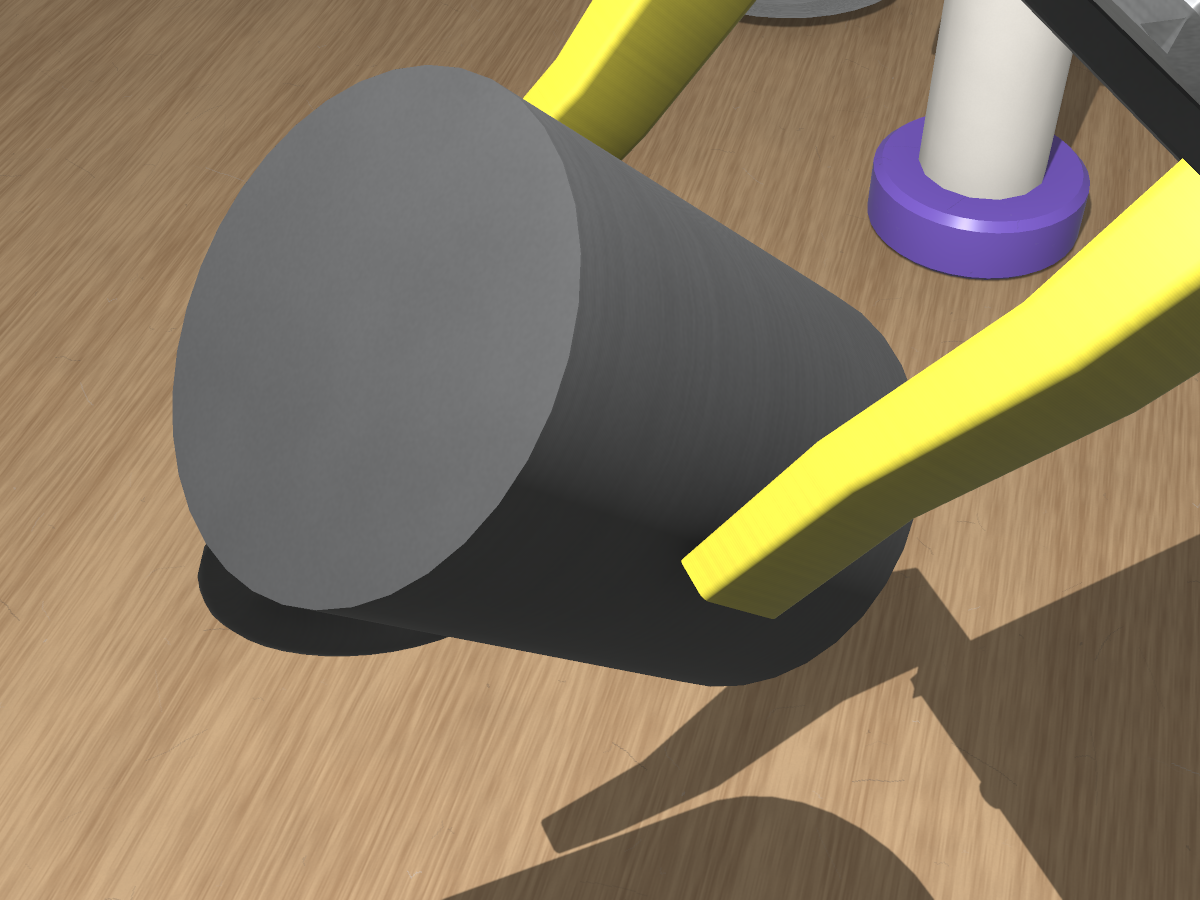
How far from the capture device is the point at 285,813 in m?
0.55

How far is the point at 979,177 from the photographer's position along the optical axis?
75.5 centimetres

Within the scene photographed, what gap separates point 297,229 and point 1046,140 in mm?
600

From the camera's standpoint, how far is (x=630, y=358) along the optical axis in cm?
19.6

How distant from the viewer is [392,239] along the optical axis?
21.0cm

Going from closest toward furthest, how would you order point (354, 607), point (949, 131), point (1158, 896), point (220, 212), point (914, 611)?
1. point (354, 607)
2. point (1158, 896)
3. point (914, 611)
4. point (949, 131)
5. point (220, 212)

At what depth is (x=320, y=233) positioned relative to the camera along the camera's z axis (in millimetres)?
219

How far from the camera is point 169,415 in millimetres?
703

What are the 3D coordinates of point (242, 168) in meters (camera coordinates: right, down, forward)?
(-0.194, -0.153, 0.846)

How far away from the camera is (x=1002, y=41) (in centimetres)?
70.5

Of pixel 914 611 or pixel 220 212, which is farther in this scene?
pixel 220 212

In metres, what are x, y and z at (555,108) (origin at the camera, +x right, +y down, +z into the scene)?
(-0.007, -0.055, 0.250)

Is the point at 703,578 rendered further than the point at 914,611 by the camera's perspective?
No

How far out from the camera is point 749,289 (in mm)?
226

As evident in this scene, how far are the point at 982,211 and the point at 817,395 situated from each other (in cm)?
55.3

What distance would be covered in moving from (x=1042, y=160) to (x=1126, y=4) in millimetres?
609

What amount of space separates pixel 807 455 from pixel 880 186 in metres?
0.60
